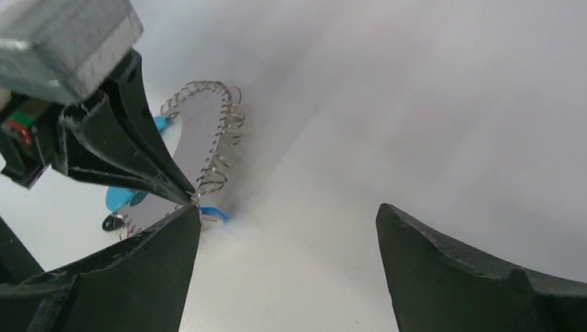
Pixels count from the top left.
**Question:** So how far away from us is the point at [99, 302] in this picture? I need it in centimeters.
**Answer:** ~6.9 centimeters

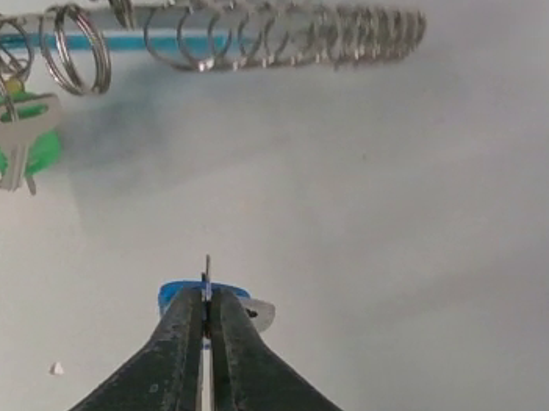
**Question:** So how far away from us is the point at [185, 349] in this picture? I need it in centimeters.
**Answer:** ~10.3 centimeters

